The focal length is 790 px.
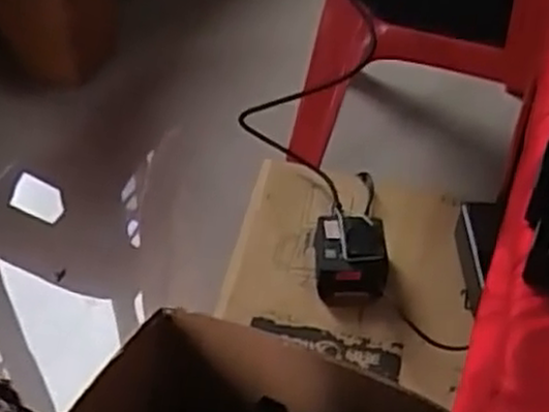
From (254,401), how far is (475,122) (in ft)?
2.588

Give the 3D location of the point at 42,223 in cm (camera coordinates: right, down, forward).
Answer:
(-50.5, 4.2, 179.3)

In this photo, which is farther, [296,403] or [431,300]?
[431,300]

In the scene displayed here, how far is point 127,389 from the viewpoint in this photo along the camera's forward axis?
2.430 feet

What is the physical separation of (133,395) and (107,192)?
1.014 m

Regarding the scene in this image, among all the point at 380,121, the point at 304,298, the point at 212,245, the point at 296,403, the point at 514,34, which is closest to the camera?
the point at 296,403

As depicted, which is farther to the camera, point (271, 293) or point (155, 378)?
point (271, 293)

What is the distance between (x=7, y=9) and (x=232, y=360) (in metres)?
0.797

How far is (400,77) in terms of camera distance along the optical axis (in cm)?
134.4

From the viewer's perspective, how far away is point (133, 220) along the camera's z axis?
1796 mm

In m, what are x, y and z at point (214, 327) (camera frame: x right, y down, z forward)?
(-0.051, 0.105, 0.678)

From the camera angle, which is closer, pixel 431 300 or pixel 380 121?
pixel 431 300

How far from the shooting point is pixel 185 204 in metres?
1.731

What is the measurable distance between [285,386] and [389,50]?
0.491 m

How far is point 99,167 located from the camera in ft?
5.476

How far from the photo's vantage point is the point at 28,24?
1258mm

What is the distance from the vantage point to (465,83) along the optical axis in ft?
4.303

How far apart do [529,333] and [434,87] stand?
95.6cm

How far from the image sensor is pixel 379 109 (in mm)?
1389

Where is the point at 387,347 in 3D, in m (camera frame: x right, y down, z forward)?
(0.117, 0.147, 0.803)

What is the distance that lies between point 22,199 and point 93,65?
0.476m

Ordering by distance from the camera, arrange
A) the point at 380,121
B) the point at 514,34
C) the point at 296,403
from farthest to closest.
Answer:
the point at 380,121
the point at 514,34
the point at 296,403

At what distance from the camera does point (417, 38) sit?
3.194ft
